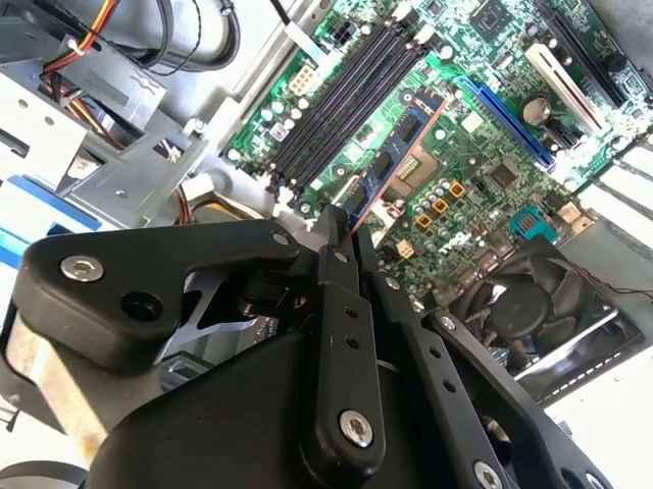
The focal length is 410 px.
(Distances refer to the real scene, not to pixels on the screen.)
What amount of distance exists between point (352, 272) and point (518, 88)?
10.15 inches

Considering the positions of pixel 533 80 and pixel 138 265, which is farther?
pixel 533 80

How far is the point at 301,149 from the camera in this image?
30.9cm

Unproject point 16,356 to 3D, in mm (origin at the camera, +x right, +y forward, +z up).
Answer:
(-55, 71, -20)

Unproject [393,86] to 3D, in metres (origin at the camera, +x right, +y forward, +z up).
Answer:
(0.049, 0.287, 0.113)

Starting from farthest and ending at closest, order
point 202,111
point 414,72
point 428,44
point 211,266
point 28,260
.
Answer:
point 202,111, point 414,72, point 428,44, point 211,266, point 28,260

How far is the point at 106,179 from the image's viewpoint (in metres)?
0.20

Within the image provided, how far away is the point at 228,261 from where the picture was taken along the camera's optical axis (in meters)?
0.09

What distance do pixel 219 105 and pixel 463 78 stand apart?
182 millimetres

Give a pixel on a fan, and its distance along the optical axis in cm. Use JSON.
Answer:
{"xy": [521, 305], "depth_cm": 27.7}

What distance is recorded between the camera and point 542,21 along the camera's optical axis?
0.894 ft

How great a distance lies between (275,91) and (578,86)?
0.723ft

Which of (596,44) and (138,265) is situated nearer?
(138,265)

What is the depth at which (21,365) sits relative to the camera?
0.07 meters

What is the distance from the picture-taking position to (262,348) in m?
0.08

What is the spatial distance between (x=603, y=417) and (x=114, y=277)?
0.927 feet

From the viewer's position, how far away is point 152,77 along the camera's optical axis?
0.25 m

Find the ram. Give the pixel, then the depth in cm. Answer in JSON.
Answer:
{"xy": [405, 152], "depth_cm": 14.5}

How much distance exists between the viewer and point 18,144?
0.537 ft
